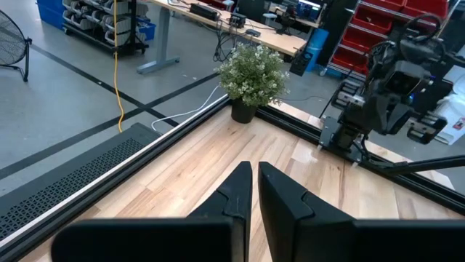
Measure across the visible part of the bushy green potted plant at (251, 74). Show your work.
Real size ~ 17.1 cm
Edge pixels: (241, 44), (263, 105)
Size in the image = sqrt((263 - 241)**2 + (105 - 44)**2) = 65 px
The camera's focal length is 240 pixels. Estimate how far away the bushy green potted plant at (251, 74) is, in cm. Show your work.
Depth = focal length * real size / size in the image = 240 * 17.1 / 65 = 63.1 cm
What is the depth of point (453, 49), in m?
3.364
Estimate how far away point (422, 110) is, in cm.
40.5
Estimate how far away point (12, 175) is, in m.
1.294
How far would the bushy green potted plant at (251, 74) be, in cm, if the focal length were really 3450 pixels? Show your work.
Depth = focal length * real size / size in the image = 3450 * 17.1 / 65 = 907.6 cm
